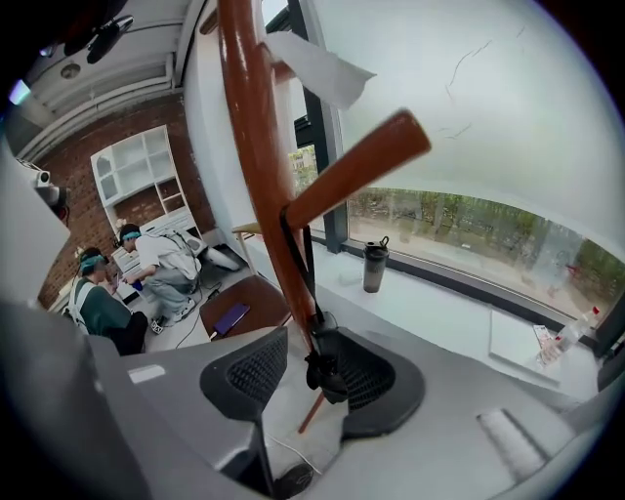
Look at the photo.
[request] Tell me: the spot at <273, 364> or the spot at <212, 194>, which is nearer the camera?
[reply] spot at <273, 364>
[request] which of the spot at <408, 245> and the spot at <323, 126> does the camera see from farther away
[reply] spot at <408, 245>
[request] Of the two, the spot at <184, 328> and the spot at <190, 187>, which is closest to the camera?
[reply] spot at <184, 328>
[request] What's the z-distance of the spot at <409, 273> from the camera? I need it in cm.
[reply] 61.4
